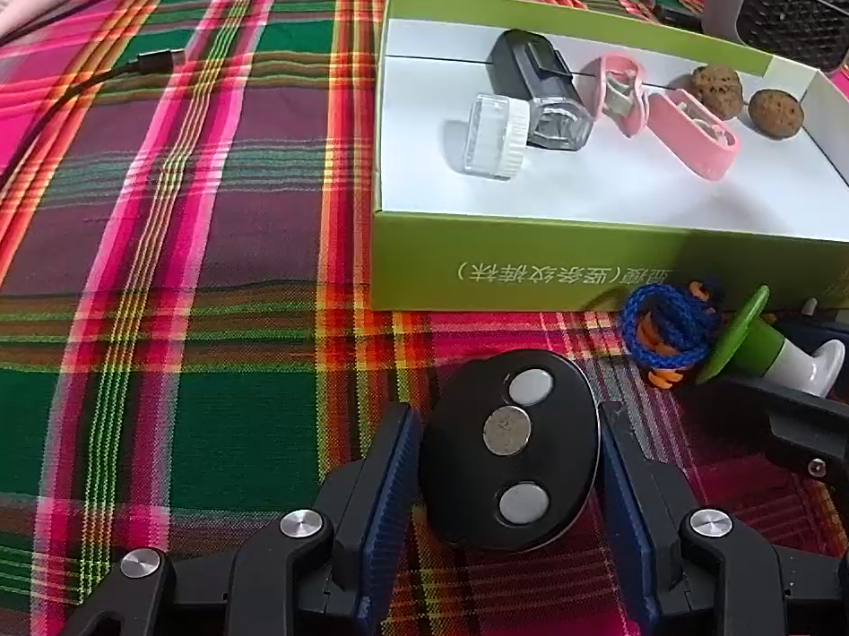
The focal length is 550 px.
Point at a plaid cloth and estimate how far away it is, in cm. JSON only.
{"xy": [152, 349], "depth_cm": 12.4}
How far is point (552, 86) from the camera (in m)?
0.199
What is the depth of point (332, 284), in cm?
14.9
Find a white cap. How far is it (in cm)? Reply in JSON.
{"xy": [496, 139], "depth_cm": 17.2}
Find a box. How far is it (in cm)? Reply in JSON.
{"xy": [825, 216], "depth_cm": 22.4}
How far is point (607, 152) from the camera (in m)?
0.214
